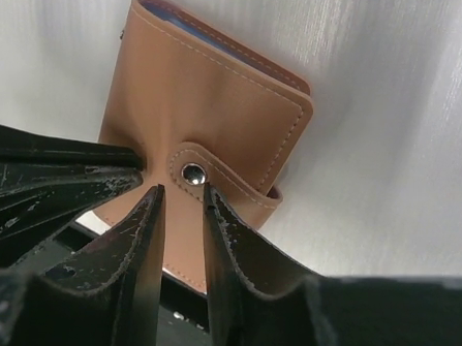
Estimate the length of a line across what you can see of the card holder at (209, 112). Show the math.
Physical size ≈ 7.9 cm
Edge pixels: (108, 102), (280, 202)
Size in pixels = √((280 − 108)² + (202 − 102)²) = 199 px
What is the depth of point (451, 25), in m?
0.108
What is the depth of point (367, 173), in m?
0.134
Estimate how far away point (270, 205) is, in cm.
14.5
